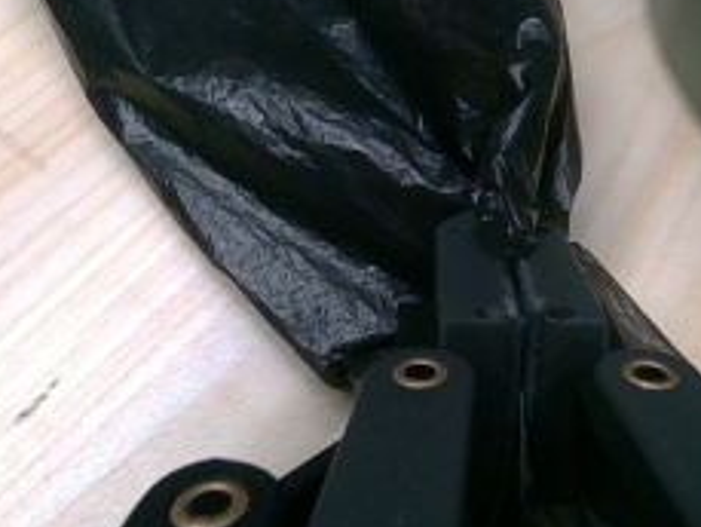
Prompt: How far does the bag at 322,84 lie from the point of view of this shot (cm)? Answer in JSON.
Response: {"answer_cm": 11}

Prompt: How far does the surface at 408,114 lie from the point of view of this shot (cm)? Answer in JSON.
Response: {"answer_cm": 10}

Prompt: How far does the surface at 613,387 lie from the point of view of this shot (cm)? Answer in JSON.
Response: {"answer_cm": 7}

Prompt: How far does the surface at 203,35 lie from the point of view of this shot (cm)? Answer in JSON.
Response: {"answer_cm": 12}

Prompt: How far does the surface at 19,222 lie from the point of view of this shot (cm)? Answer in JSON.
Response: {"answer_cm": 14}

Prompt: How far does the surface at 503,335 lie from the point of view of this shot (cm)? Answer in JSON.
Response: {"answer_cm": 7}

